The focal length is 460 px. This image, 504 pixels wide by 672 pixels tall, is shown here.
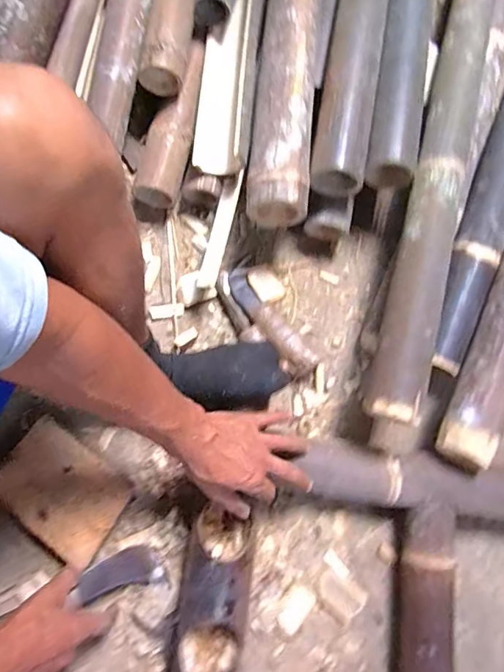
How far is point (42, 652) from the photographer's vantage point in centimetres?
48.7

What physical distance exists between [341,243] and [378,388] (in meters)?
0.261

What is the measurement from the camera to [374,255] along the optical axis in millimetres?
740

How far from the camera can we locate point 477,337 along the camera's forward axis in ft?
2.162

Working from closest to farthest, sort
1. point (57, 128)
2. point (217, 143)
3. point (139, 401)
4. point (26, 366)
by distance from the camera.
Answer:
1. point (57, 128)
2. point (26, 366)
3. point (139, 401)
4. point (217, 143)

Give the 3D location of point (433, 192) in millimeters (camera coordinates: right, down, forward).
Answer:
(240, -196, 617)

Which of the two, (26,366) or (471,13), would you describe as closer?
(26,366)

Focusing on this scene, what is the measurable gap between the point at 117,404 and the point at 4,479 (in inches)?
11.15

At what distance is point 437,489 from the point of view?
64.1 centimetres

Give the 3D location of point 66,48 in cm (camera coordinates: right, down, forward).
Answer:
(-26.6, -41.3, 58.5)

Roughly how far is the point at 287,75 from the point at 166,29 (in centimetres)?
19.4

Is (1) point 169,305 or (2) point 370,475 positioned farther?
(1) point 169,305

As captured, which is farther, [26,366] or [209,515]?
[209,515]

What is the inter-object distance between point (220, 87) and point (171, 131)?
0.101 meters

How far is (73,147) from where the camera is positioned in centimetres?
27.0

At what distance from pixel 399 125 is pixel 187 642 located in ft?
2.440

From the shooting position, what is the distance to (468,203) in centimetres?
73.1

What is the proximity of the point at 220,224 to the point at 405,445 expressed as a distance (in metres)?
0.404

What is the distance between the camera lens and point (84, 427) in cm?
66.0

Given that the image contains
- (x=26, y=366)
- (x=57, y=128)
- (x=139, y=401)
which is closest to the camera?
(x=57, y=128)

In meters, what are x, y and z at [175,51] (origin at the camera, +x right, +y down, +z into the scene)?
(-0.113, -0.419, 0.615)

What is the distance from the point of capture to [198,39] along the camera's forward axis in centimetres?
67.4

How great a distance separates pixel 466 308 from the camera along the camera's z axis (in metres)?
0.691
